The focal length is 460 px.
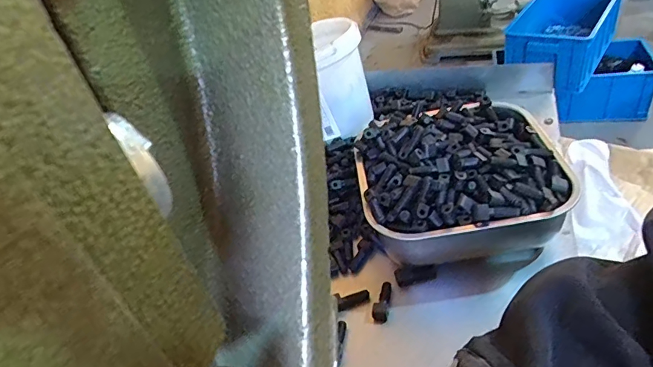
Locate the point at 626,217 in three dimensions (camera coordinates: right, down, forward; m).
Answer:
(0.854, 0.095, 1.304)

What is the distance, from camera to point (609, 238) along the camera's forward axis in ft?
4.282

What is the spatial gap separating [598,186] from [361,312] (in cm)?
123.5

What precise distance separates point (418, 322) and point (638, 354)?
0.160 meters

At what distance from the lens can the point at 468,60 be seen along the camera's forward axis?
2596mm

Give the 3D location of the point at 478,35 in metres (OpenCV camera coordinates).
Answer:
(0.810, -0.791, 2.441)

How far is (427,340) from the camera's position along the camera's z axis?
362mm

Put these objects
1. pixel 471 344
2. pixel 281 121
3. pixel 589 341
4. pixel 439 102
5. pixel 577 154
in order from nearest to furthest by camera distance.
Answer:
pixel 281 121, pixel 589 341, pixel 471 344, pixel 439 102, pixel 577 154

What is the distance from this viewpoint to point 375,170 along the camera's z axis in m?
0.432

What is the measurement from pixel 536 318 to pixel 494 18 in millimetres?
2401

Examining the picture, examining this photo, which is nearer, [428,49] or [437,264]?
[437,264]

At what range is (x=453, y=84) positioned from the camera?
62.5cm

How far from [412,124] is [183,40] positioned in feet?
1.203

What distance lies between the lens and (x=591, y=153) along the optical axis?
4.582 feet

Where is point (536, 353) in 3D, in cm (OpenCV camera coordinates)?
(12.1, 9.9, 26.5)

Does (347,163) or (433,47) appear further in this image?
(433,47)

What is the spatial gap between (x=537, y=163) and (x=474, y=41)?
2304 mm

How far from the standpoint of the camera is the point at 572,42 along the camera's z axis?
1562 mm

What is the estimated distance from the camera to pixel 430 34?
8.751 feet

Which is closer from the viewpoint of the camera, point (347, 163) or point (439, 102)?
point (347, 163)

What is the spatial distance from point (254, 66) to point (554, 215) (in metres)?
0.317

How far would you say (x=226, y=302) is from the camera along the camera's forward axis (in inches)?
5.01

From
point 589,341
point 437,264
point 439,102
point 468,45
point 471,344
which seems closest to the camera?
point 589,341
